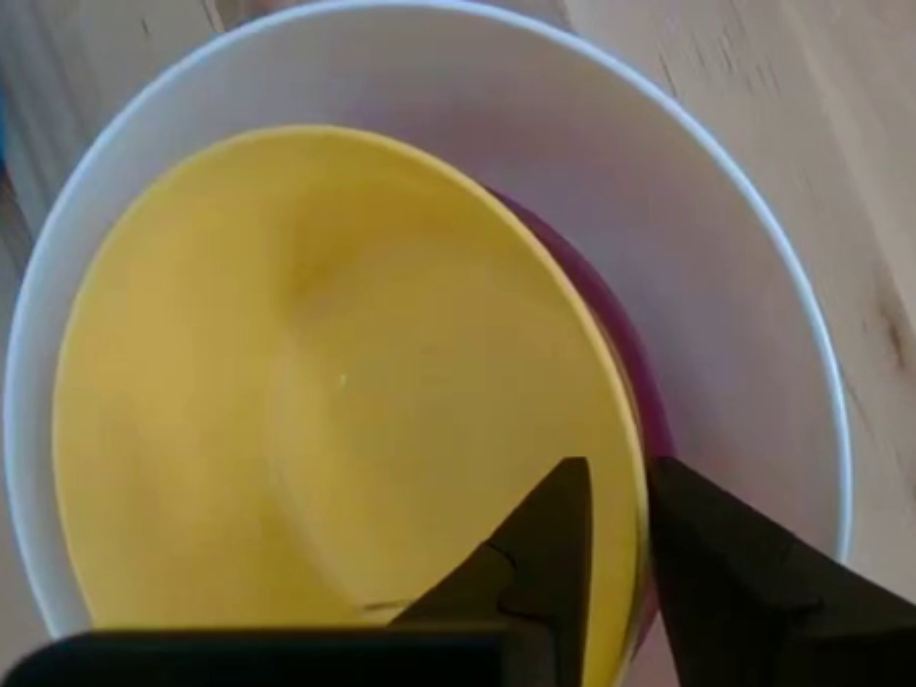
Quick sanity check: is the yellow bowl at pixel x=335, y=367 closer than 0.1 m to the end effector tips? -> Yes.
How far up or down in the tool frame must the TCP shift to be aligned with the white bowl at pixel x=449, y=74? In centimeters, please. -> Move the gripper 6.3 cm up.
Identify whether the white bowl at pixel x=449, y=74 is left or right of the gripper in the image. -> From what I can see, left.
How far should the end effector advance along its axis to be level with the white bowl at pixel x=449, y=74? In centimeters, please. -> Roughly 3.0 cm ahead of the tips.
